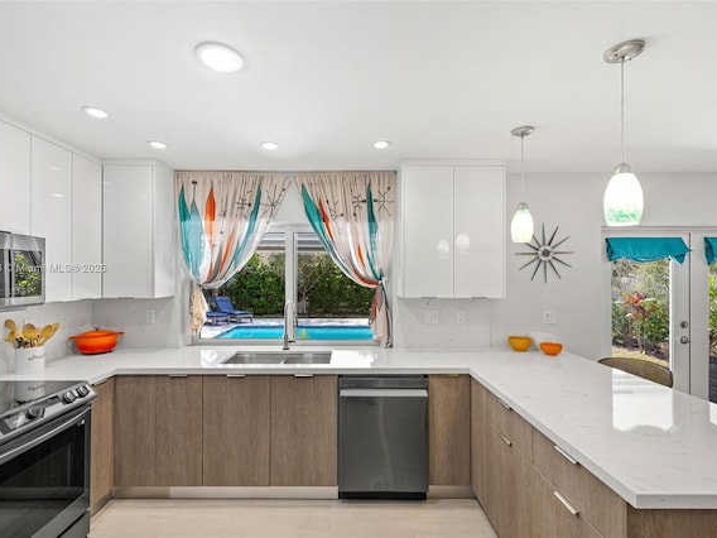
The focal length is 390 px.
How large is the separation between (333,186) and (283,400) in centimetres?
172

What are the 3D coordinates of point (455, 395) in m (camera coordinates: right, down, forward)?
(0.63, 0.83, 2.59)

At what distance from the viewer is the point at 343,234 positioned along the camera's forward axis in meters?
3.26

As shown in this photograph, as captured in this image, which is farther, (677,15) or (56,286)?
(56,286)

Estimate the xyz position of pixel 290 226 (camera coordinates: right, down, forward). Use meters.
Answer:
(-0.58, -0.36, 3.35)

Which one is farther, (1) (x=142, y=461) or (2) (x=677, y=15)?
(1) (x=142, y=461)

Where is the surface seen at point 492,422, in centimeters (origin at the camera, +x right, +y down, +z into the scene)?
(74, 85, 219)

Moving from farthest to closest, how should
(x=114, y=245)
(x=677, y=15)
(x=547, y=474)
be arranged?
1. (x=114, y=245)
2. (x=547, y=474)
3. (x=677, y=15)

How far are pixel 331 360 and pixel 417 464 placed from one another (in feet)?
2.95

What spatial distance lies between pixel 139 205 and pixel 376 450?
2.42 metres

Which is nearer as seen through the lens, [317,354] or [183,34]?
[183,34]

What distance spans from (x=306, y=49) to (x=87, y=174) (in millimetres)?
2106

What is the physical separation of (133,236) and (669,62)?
3223mm

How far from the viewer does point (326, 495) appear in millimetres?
2566

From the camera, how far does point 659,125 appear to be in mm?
2281

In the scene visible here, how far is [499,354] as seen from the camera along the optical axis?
2986mm

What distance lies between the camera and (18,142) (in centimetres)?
212

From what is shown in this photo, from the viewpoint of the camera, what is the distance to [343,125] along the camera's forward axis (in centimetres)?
224

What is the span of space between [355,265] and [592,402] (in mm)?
1913

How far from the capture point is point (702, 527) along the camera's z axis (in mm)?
1109

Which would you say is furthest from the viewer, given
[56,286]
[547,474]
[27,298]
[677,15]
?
[56,286]

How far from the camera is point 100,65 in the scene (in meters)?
1.57

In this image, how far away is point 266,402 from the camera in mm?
2540
